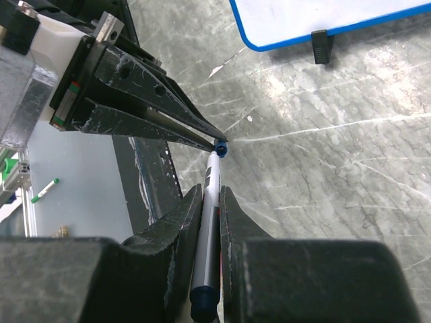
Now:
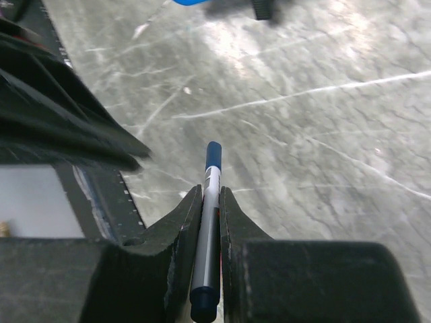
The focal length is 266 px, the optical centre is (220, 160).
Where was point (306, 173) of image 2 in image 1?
[353, 194]
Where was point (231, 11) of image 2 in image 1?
[295, 57]
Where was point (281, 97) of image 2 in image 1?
[333, 126]
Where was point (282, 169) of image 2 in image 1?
[330, 190]
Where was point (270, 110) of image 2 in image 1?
[322, 137]
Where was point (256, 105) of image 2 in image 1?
[309, 132]
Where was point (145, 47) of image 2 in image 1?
[218, 83]
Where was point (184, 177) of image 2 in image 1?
[237, 193]
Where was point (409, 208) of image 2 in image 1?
out of view
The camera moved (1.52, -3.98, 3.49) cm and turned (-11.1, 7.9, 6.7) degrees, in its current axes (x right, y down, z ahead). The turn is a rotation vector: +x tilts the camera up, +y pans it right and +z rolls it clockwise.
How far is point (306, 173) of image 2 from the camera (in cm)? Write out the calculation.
In image 1: (353, 194)
Lens distortion: small
Corrected for the turn = (353, 194) rotated by (11.1, -7.9, -6.7) degrees = (310, 129)
Disparity in y = 129 - 173 = -44 px
Pixels from centre = 129 - 160 = -31 px
Depth = (focal length × move down - pixels from centre × move ahead) / disparity = (266 × (-3.98) - (-31) × 3.49) / (-44) = (-1058.68 - (-108.19)) / (-44) = -950.49 / (-44) = 21.6 cm
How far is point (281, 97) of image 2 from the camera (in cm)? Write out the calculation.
In image 1: (333, 126)
Lens distortion: small
Corrected for the turn = (333, 126) rotated by (11.1, -7.9, -6.7) degrees = (288, 63)
Disparity in y = 63 - 97 = -34 px
Pixels from centre = 63 - 160 = -97 px
Depth = (focal length × move down - pixels from centre × move ahead) / disparity = (266 × (-3.98) - (-97) × 3.49) / (-34) = (-1058.68 - (-338.53)) / (-34) = -720.15 / (-34) = 21.2 cm
